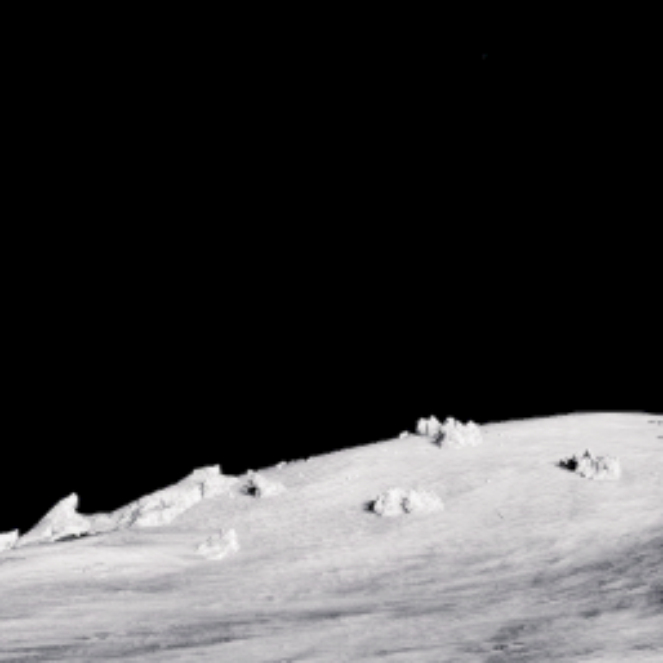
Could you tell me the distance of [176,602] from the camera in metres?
50.4

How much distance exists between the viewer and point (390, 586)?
5529 cm

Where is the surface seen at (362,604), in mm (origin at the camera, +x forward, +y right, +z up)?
(44180, 1818, -15653)

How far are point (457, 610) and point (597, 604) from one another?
7.17m

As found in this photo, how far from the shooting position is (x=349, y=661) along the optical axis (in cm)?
2541

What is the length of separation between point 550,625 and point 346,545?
148 ft

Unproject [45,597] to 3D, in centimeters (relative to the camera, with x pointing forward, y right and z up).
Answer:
(5437, -1847, -1806)

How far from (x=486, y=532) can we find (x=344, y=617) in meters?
38.0

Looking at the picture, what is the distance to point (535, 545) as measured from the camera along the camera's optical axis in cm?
6622

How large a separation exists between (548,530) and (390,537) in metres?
14.5

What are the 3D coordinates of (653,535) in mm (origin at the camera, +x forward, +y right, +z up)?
(63971, 26912, -17369)

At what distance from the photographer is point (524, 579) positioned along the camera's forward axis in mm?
49653

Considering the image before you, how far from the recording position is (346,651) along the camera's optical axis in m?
27.4

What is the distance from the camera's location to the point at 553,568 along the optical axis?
53.3 m

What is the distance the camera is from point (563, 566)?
53882mm

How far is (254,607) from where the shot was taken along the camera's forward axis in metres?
45.7

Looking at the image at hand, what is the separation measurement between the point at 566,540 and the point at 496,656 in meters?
45.8
